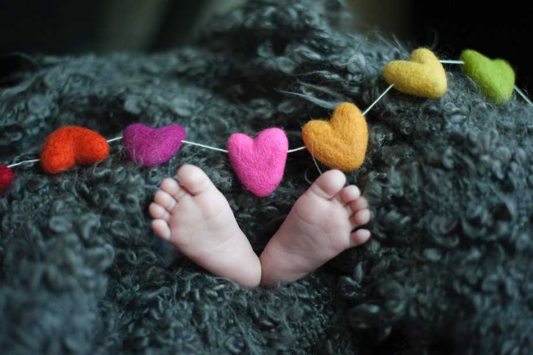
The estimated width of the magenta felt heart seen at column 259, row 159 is 3.1 cm.
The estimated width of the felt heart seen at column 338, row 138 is 3.4 cm.
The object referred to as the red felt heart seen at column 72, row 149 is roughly 3.8 cm long.
